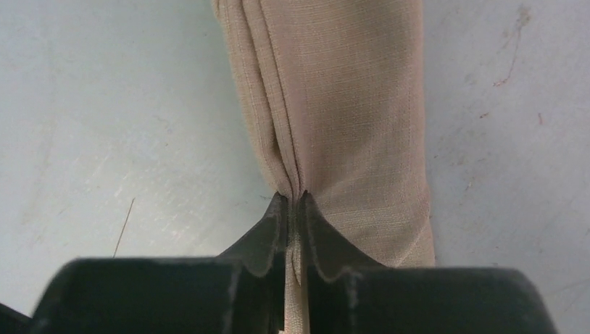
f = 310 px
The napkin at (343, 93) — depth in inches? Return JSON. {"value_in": 6}
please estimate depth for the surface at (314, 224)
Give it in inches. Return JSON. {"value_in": 4}
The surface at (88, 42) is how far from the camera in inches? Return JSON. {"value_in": 5}
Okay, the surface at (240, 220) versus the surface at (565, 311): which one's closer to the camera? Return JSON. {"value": "surface at (240, 220)"}
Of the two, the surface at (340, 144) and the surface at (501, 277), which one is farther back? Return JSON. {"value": "surface at (340, 144)"}
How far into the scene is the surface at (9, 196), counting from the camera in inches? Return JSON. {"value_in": 5}
